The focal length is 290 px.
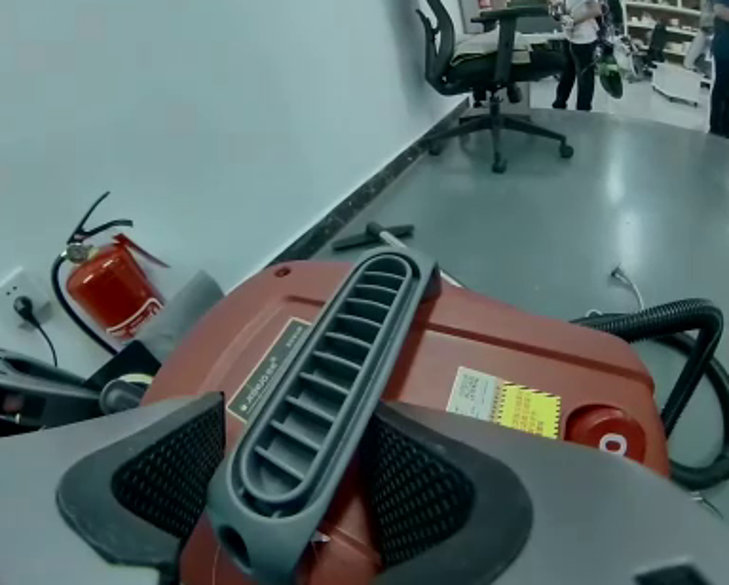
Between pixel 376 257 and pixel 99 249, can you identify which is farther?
pixel 99 249

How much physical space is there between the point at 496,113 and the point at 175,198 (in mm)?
1416

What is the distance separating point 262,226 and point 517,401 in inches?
28.98

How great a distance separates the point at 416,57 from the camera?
3.791 ft

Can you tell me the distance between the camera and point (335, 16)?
27.16 inches

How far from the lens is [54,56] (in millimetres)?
199

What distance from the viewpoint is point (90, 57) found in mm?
253

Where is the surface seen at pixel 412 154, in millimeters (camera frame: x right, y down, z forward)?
(257, -658, 1324)

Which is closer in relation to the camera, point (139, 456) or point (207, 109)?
point (139, 456)

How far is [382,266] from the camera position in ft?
0.41

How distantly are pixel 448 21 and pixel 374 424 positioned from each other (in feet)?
4.45

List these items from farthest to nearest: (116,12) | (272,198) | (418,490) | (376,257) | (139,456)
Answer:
(272,198) > (116,12) > (376,257) > (418,490) > (139,456)

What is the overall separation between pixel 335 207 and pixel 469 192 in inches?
20.90

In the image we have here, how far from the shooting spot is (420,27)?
1124 mm

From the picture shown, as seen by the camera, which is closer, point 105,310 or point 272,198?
point 105,310

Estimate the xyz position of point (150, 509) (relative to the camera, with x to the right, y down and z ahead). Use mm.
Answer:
(-57, 67, 59)

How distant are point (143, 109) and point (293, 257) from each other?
1.868 ft

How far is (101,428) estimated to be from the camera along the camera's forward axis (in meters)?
0.06

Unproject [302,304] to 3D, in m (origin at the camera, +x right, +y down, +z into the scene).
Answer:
(-0.031, 0.007, 0.145)

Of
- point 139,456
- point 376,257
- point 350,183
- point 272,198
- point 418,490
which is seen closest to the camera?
point 139,456

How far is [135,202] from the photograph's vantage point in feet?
1.41

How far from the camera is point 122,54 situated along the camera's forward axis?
29.7 centimetres

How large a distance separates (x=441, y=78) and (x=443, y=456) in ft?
4.57
